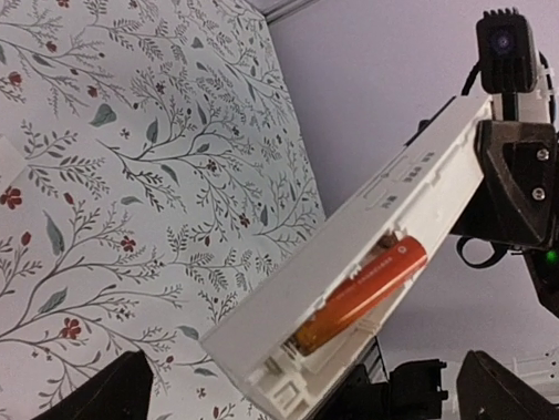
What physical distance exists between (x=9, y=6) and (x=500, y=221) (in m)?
0.378

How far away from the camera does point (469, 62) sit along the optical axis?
61.2 centimetres

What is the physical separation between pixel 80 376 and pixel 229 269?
205 mm

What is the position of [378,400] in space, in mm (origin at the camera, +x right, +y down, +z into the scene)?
(132, 266, 467)

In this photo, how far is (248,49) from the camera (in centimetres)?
61.3

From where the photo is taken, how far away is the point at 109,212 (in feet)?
0.927

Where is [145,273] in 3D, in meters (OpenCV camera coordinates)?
(-0.111, 0.053, 0.298)

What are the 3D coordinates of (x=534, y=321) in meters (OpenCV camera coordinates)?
(0.470, 0.218, 0.575)

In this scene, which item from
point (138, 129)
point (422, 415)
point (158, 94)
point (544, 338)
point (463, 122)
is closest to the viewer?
point (463, 122)

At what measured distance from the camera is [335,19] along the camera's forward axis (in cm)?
73.8

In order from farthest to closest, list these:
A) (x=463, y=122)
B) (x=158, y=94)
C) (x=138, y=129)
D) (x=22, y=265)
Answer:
(x=158, y=94), (x=138, y=129), (x=22, y=265), (x=463, y=122)

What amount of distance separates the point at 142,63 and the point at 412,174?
13.61 inches

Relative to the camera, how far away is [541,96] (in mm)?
191

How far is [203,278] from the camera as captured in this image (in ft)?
1.170

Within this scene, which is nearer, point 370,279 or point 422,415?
point 370,279

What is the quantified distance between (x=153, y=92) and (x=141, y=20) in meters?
0.098

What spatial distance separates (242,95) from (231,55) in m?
0.073

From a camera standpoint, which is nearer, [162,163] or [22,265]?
[22,265]

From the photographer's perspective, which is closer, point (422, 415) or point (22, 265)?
point (22, 265)

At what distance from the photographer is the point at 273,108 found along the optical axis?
24.95 inches

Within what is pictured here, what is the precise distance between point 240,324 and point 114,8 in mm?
390

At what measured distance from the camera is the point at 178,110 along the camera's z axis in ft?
1.315

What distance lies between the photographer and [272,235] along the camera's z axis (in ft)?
1.635
